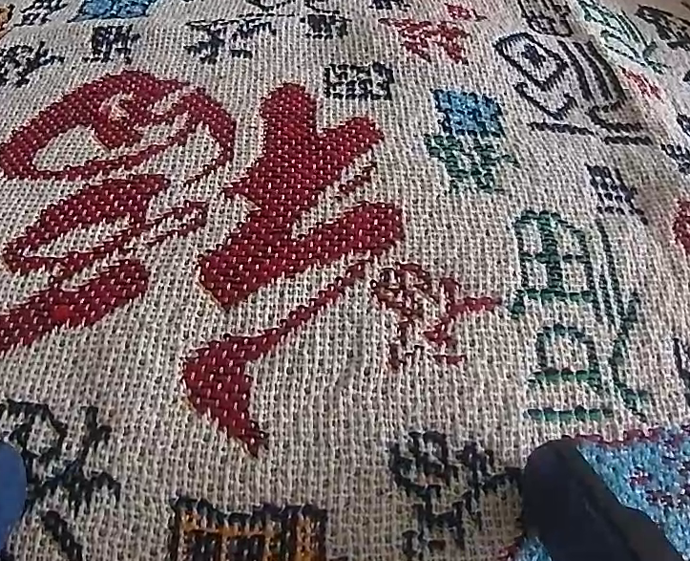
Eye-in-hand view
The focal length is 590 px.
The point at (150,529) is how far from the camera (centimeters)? 10.0
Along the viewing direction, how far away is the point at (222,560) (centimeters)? 9.9
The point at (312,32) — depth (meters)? 0.204
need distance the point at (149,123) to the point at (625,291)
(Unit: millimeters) 147
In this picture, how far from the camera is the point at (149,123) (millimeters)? 169
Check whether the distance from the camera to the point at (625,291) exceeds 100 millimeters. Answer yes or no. Yes
